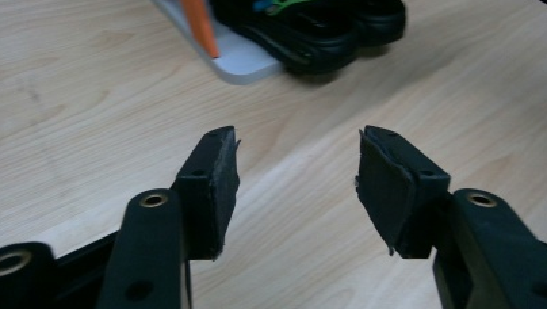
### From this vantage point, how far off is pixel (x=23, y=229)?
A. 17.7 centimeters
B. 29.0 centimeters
A.

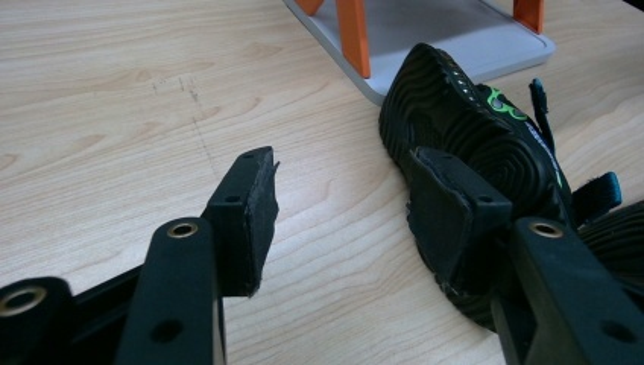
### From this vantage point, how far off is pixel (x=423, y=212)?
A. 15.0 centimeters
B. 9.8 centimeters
B.

